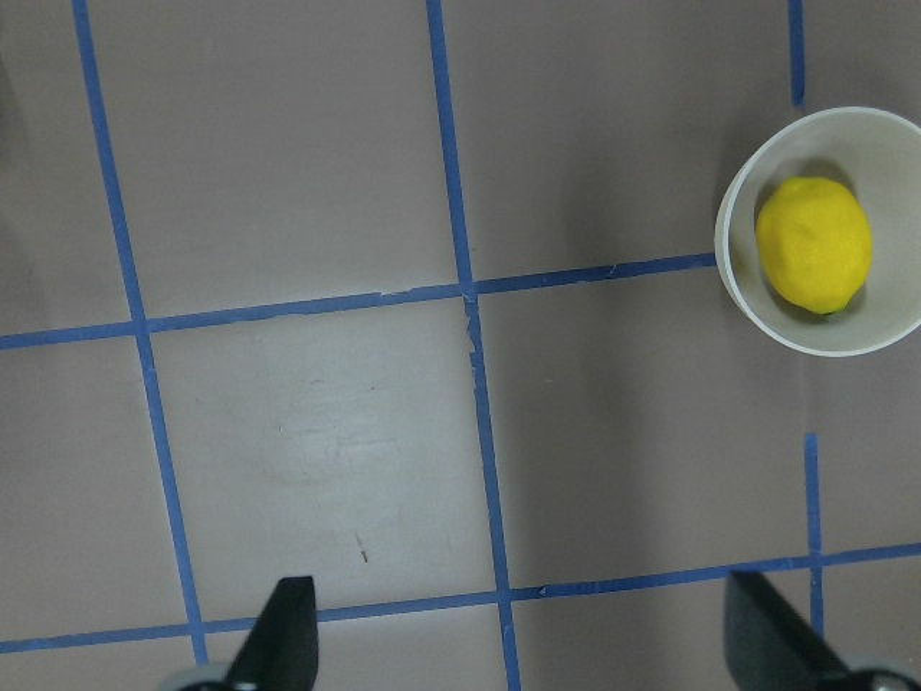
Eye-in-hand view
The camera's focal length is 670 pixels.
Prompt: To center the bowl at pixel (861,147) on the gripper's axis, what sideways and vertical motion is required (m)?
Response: right: 0.247, then up: 0.157

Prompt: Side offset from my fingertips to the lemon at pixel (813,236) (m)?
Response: right: 0.205

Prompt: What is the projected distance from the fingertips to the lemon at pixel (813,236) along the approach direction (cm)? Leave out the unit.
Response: 27.2

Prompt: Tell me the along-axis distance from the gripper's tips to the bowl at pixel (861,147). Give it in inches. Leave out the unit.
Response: 11.8

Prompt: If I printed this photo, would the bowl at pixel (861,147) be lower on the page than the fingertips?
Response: no

